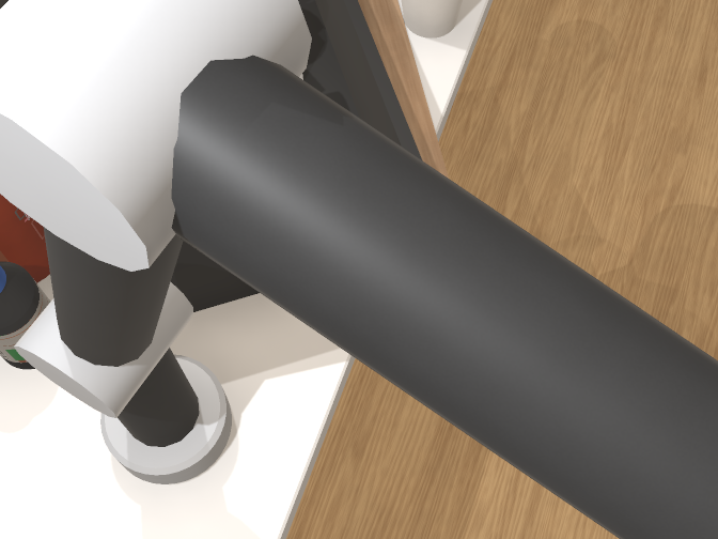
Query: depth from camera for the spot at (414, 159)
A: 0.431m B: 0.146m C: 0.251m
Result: C
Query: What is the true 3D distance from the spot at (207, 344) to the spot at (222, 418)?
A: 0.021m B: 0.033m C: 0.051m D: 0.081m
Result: D
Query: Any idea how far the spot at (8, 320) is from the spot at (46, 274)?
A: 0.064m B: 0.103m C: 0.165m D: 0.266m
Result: B
